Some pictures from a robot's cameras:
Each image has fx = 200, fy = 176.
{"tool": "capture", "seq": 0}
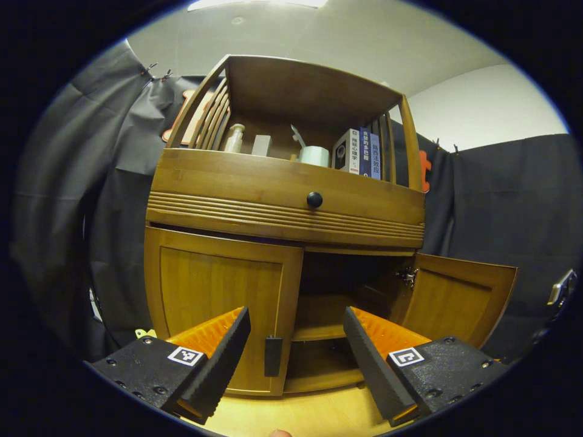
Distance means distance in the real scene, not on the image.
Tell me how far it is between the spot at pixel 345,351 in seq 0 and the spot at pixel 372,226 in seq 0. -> Approximately 22.6 inches.
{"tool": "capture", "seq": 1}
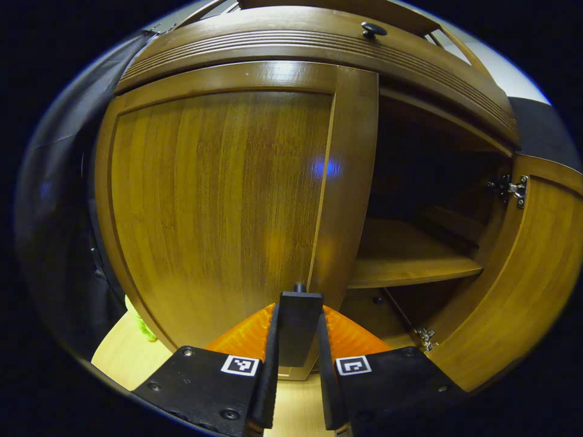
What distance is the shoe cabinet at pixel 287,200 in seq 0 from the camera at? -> Approximately 11.7 inches.
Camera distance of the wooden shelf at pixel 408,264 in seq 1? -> Approximately 8.1 inches.
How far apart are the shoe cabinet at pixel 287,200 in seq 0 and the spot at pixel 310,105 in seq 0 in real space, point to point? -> Approximately 20.9 inches.
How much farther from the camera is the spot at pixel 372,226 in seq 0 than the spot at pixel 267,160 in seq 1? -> 7.7 inches.
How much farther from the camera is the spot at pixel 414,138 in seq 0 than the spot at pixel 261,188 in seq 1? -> 9.6 inches.
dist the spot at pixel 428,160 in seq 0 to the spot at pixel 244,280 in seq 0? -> Approximately 42.9 inches.
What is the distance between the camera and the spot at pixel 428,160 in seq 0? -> Approximately 32.4 inches.
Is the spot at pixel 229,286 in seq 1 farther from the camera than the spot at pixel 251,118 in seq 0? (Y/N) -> N.
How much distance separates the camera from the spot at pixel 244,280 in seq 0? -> Approximately 11.2 inches.
